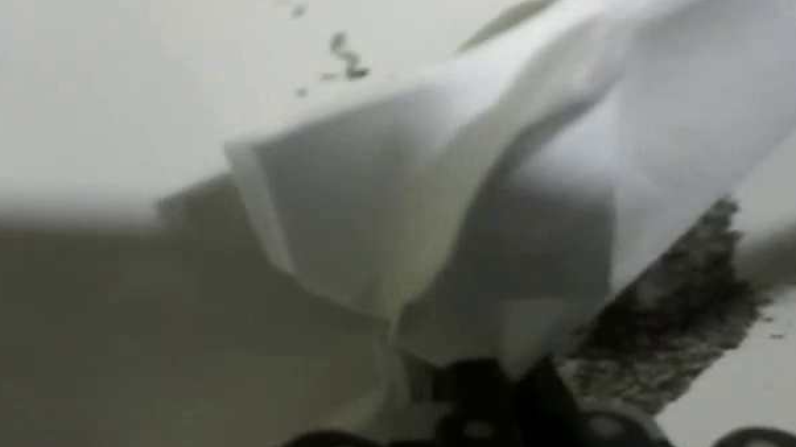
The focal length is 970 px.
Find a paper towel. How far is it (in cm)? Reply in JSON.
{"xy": [585, 143], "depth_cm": 13.0}
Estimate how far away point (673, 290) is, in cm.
17.4
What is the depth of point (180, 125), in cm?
13.3
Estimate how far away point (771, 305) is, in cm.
18.3
